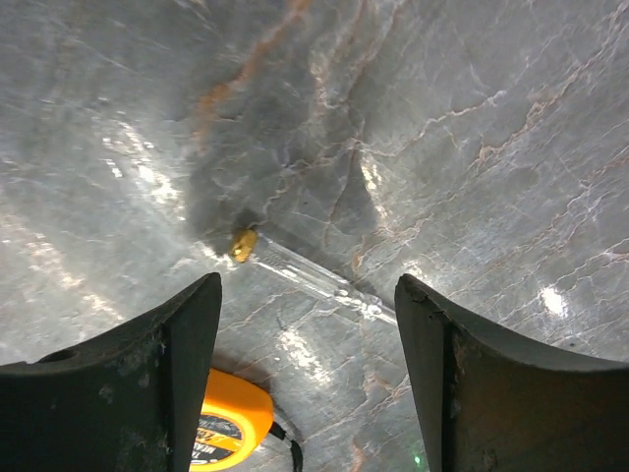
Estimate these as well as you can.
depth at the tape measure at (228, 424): 0.185 m
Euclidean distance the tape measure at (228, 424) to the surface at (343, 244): 0.104 m
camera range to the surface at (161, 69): 0.125 m
